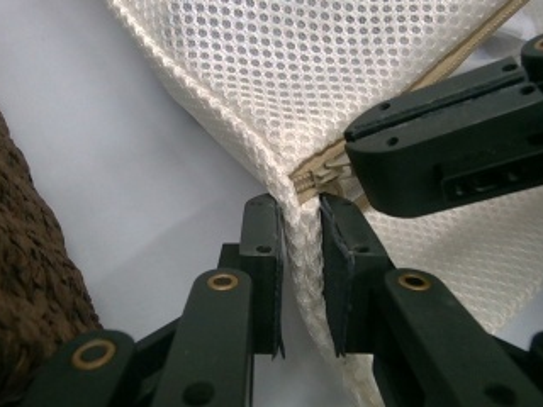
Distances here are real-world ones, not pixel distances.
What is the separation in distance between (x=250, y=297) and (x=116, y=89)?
13.7 centimetres

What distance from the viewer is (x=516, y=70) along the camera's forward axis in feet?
0.254

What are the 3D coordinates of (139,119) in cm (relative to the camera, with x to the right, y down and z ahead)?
(-5.6, -3.6, 15.5)

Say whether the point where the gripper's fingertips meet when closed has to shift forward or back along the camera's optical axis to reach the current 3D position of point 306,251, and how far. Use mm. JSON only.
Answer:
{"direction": "back", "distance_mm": 24}

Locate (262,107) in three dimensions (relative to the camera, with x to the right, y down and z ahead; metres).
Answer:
(-0.003, -0.026, 0.100)

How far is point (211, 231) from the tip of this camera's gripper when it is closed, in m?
0.034

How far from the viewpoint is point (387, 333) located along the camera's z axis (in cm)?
6.7

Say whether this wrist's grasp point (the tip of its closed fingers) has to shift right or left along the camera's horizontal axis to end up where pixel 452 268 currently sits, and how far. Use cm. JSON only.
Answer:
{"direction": "right", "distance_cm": 5.1}

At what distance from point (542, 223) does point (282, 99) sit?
102 millimetres

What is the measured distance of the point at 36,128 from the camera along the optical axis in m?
0.148

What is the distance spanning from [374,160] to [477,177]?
0.89 inches

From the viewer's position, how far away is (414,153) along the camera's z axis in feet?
0.227

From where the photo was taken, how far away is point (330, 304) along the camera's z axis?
3.29 inches

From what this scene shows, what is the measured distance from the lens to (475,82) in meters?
0.073

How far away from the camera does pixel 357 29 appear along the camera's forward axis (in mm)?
107

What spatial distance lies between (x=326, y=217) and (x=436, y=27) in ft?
0.230

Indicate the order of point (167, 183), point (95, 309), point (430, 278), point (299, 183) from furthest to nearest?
point (167, 183)
point (95, 309)
point (299, 183)
point (430, 278)

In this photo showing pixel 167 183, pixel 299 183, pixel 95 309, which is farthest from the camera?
pixel 167 183

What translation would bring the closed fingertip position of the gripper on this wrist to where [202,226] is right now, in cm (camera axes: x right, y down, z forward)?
(-3.1, 0.1, 1.9)

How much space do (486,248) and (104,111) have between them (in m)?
0.156

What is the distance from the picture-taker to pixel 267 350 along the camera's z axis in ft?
0.243

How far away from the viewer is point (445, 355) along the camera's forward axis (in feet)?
0.165

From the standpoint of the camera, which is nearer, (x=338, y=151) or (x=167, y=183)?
(x=338, y=151)

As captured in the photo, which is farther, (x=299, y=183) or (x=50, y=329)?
(x=299, y=183)

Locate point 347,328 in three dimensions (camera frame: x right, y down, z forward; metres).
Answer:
(0.015, 0.025, 0.073)

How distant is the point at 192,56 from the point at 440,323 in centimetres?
9.1

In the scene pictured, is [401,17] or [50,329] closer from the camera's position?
[50,329]
